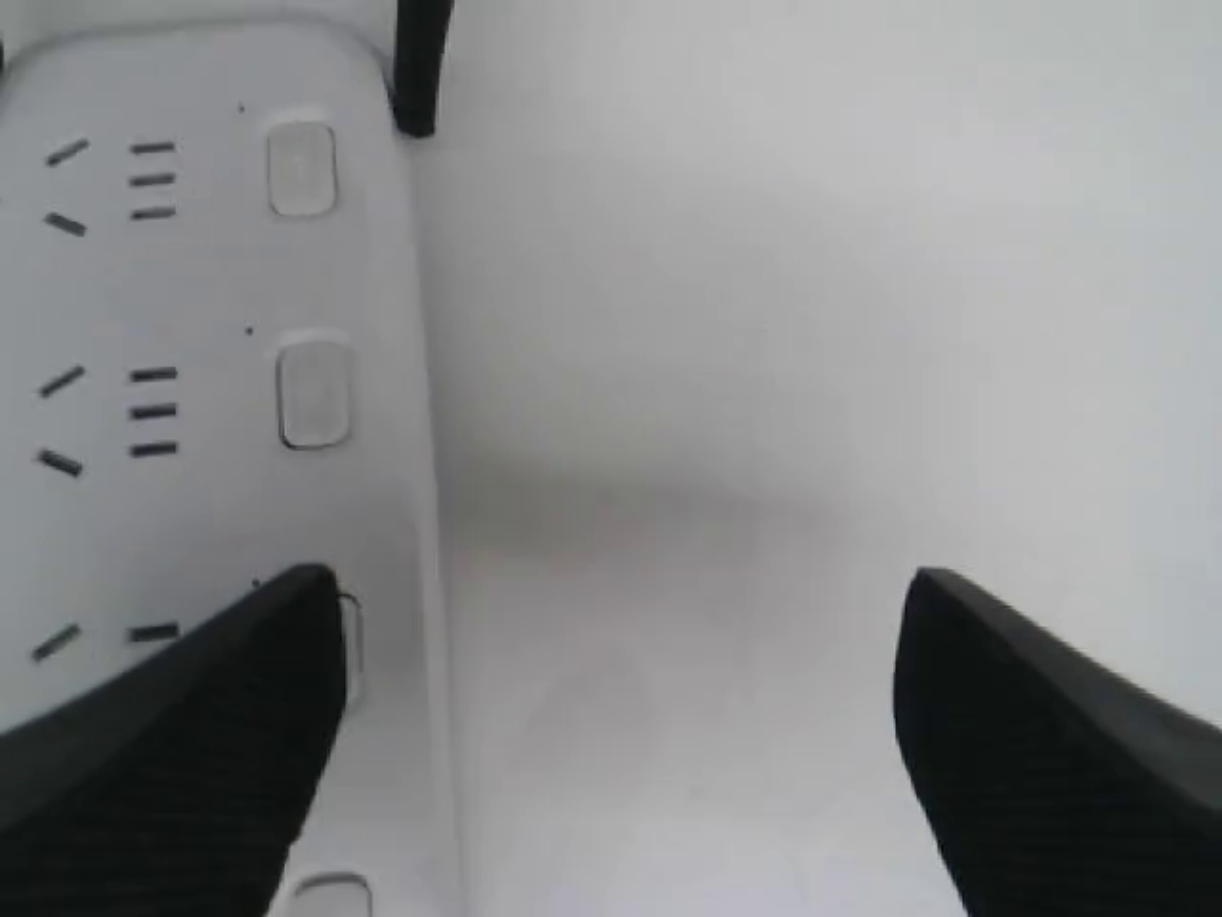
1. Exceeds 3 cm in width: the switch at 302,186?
No
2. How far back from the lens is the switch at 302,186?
16.8 cm
